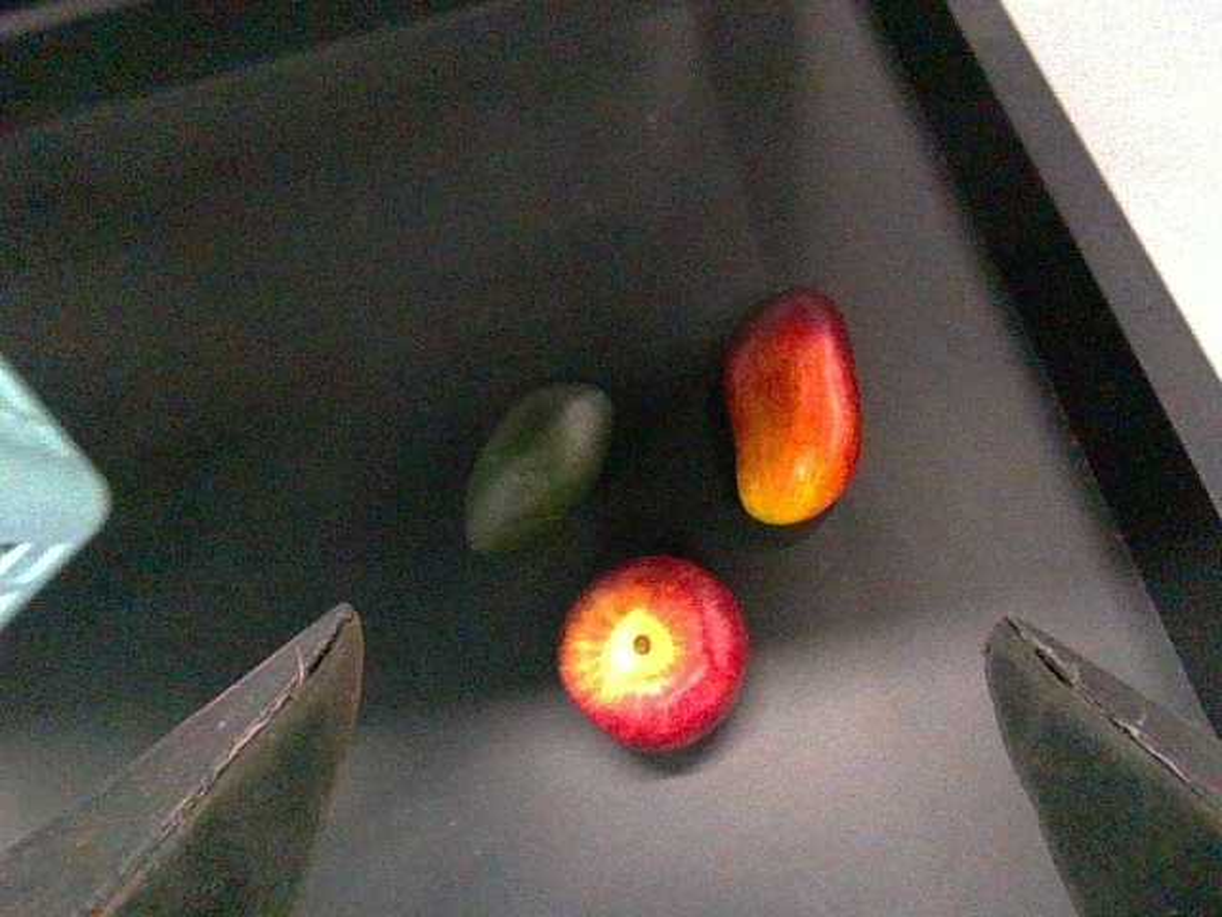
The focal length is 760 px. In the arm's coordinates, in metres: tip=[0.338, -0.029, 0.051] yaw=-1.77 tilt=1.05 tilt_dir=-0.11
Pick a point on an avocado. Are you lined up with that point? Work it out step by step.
Avocado: pixel (541, 465)
Going straight down, the gripper lands at: (718, 822)
Offset right in the picture ≈ -0.073 m
Offset up in the picture ≈ 0.150 m
Picture right, in the arm's axes = (cos(yaw), sin(yaw)) = (cos(-1.77), sin(-1.77)) = (-0.198, -0.980)
Picture up, in the arm's axes = (-sin(yaw), cos(yaw)) = (0.980, -0.198)
Move = offset right * picture right + offset up * picture up = -0.073 * (-0.198, -0.980) + 0.150 * (0.980, -0.198) = (0.161, 0.042) m
New position = tip + move = (0.338, -0.029) + (0.161, 0.042) = (0.499, 0.013) m
Distance to move = sqrt(0.161^2 + 0.042^2) = 0.166 m
Lined up (within 0.02 m)? 0.166 >= 0.02, so no
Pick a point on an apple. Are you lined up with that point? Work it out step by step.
Apple: pixel (653, 650)
Going straight down, the gripper lands at: (718, 822)
Offset right in the picture ≈ -0.020 m
Offset up in the picture ≈ 0.057 m
Picture right, in the arm's axes = (cos(yaw), sin(yaw)) = (cos(-1.77), sin(-1.77)) = (-0.198, -0.980)
Picture up, in the arm's axes = (-sin(yaw), cos(yaw)) = (0.980, -0.198)
Move = offset right * picture right + offset up * picture up = -0.020 * (-0.198, -0.980) + 0.057 * (0.980, -0.198) = (0.060, 0.008) m
New position = tip + move = (0.338, -0.029) + (0.060, 0.008) = (0.398, -0.021) m
Distance to move = sqrt(0.060^2 + 0.008^2) = 0.061 m
Lined up (within 0.02 m)? 0.061 >= 0.02, so no
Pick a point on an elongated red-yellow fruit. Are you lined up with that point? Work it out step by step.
Elongated red-yellow fruit: pixel (793, 402)
Going straight down, the gripper lands at: (718, 822)
Offset right in the picture ≈ 0.046 m
Offset up in the picture ≈ 0.171 m
Picture right, in the arm's axes = (cos(yaw), sin(yaw)) = (cos(-1.77), sin(-1.77)) = (-0.198, -0.980)
Picture up, in the arm's axes = (-sin(yaw), cos(yaw)) = (0.980, -0.198)
Move = offset right * picture right + offset up * picture up = 0.046 * (-0.198, -0.980) + 0.171 * (0.980, -0.198) = (0.158, -0.079) m
New position = tip + move = (0.338, -0.029) + (0.158, -0.079) = (0.496, -0.108) m
Distance to move = sqrt(0.158^2 + (-0.079)^2) = 0.177 m
Lined up (within 0.02 m)? 0.177 >= 0.02, so no
